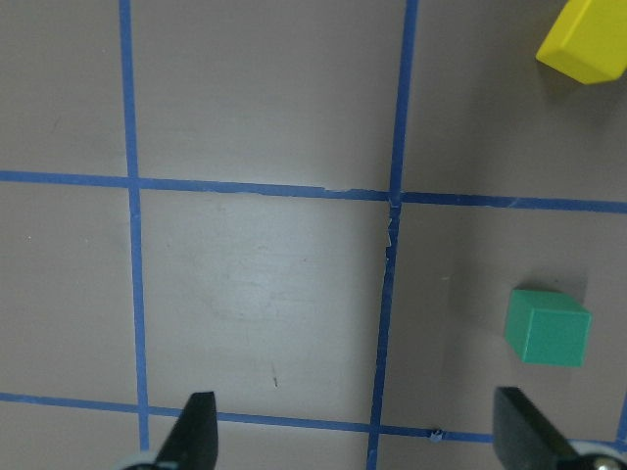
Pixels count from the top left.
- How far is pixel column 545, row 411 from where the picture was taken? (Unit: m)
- 0.442 meters.
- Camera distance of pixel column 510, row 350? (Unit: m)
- Around 0.430 meters.
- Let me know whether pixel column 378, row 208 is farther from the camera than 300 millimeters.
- yes
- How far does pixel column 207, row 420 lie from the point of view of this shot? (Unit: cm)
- Depth: 13.3 centimeters.
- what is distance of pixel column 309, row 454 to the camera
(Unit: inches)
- Estimated at 18.6 inches.
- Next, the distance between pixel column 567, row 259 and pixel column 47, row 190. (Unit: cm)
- Around 48.1 centimeters.
